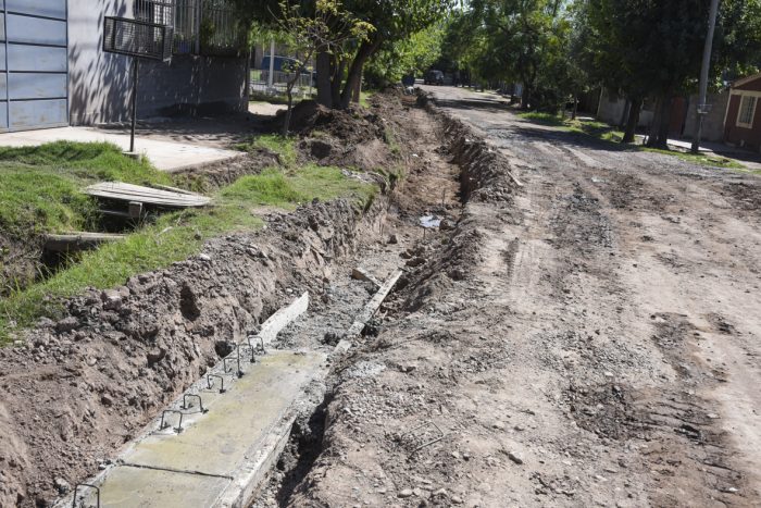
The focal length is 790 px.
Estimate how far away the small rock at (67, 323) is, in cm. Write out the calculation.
Endpoints: (55, 326), (79, 323)
True size ≈ 21.5 cm
Size in pixels = √((79 - 55)² + (326 - 323)²) = 24 px
Depth = focal length · true size / size in pixels = 790 · 21.5 / 24 = 707.7 cm
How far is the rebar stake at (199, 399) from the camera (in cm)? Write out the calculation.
Endpoints: (182, 403), (208, 409)
True size ≈ 25.0 cm
Size in pixels = √((208 - 182)² + (409 - 403)²) = 27 px
Depth = focal length · true size / size in pixels = 790 · 25.0 / 27 = 731.5 cm
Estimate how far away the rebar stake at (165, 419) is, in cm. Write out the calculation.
Endpoints: (160, 420), (183, 420)
True size ≈ 19.9 cm
Size in pixels = 183 - 160 = 23 px
Depth = focal length · true size / size in pixels = 790 · 19.9 / 23 = 683.5 cm
